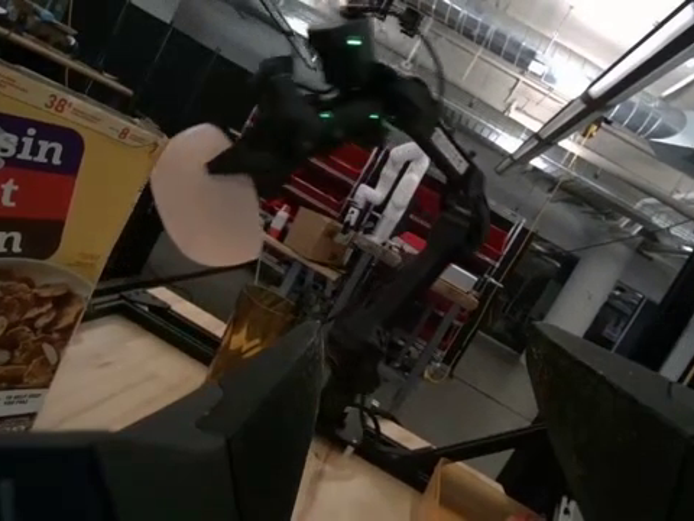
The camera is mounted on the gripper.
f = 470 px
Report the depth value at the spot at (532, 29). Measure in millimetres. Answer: Close to 3499 millimetres.
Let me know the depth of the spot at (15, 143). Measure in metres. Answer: The camera is 0.323 metres from the spot at (15, 143).
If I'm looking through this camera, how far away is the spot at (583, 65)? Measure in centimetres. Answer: Close to 347.1 centimetres.
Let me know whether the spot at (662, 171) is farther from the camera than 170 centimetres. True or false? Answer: True
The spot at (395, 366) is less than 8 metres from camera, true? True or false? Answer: True
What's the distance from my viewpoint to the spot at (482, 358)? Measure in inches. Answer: The camera is 199.7 inches from the spot at (482, 358).
